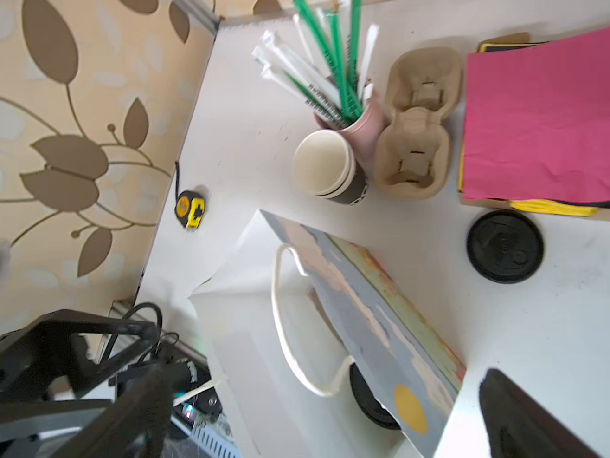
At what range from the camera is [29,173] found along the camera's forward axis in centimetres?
63.6

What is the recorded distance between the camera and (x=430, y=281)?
0.442 metres

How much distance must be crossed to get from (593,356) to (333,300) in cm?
33.2

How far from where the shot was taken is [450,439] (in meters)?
0.403

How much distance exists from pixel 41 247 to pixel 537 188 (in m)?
0.878

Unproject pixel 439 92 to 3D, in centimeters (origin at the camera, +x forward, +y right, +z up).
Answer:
(45.3, 20.7, 19.5)

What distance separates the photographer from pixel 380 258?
0.486 m

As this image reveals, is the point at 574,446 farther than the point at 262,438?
No

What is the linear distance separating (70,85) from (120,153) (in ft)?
0.512

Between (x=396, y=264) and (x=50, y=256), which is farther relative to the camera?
(x=50, y=256)

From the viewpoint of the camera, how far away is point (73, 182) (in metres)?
0.698

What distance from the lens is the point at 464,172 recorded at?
1.275 ft

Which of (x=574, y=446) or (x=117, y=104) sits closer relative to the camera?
(x=574, y=446)

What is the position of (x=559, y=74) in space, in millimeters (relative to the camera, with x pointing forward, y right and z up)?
(351, 312, 177)

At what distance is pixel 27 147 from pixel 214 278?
57.4cm

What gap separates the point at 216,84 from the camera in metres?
0.776

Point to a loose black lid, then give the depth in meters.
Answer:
[503, 247], 0.379 meters

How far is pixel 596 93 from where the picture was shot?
0.329 m
